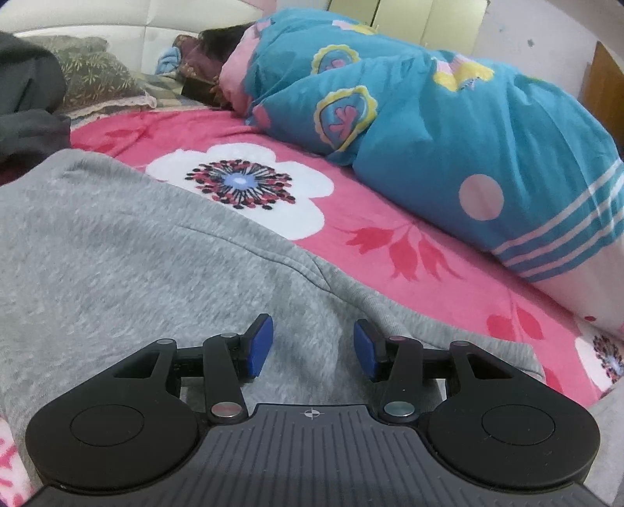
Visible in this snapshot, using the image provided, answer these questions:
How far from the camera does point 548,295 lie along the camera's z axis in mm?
316

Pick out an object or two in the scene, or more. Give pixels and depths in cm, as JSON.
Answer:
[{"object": "patterned pillow", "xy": [98, 78], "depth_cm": 34.7}, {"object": "pink flowered bedsheet", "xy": [390, 242], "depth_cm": 32.2}, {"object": "grey fleece garment", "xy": [137, 254], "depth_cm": 15.4}]

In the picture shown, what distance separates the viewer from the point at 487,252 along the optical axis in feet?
1.213

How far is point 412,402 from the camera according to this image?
0.063m

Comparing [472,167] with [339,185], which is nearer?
[472,167]

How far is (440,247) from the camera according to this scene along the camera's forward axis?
34.8cm

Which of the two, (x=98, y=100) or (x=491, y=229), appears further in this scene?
(x=98, y=100)

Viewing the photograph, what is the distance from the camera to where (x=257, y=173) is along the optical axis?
1.206 ft

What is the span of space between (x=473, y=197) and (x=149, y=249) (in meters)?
0.348

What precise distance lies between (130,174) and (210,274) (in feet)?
0.444

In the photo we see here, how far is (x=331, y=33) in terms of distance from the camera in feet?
1.760

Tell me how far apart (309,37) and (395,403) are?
69.6cm

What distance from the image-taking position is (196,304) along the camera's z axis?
0.152 metres

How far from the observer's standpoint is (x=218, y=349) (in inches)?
3.53

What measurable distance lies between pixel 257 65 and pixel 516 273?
2.029 ft

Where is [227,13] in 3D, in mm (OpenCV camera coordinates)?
(-335, -948, 809)

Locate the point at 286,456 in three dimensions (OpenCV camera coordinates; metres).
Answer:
(-0.005, 0.040, 0.048)

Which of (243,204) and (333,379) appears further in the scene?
(243,204)
